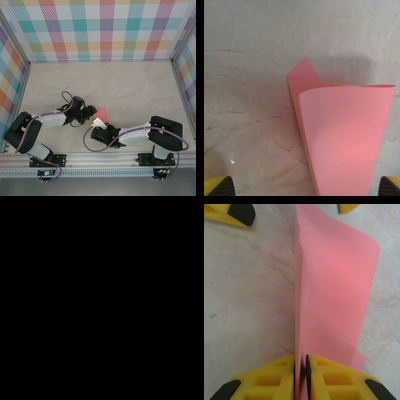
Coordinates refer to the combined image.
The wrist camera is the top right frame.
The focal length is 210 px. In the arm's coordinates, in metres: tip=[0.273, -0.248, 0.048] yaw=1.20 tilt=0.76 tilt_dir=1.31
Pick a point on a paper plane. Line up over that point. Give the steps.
Paper plane: pixel (342, 139)
Going straight down, the gripper lands at: (265, 158)
Offset right in the image ≈ 0.043 m
Offset up in the image ≈ 0.002 m
Image right, in the arm's axes = (cos(yaw), sin(yaw)) = (cos(1.20), sin(1.20)) = (0.362, 0.932)
Image up, in the arm's axes = (-sin(yaw), cos(yaw)) = (-0.932, 0.362)
Move = offset right * image right + offset up * image up = 0.043 * (0.362, 0.932) + 0.002 * (-0.932, 0.362) = (0.014, 0.041) m
New position = tip + move = (0.273, -0.248) + (0.014, 0.041) = (0.287, -0.207) m
Distance to move = sqrt(0.014^2 + 0.041^2) = 0.043 m
Lined up already (within 0.02 m)? 0.043 >= 0.02, so no
